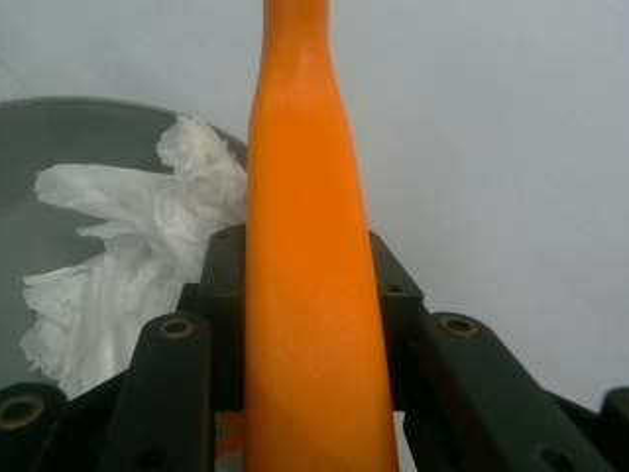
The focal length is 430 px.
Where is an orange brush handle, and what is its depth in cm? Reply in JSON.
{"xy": [319, 404], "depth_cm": 6.6}
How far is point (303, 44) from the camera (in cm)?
10.6
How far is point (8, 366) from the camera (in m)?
0.142
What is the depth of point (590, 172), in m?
0.165
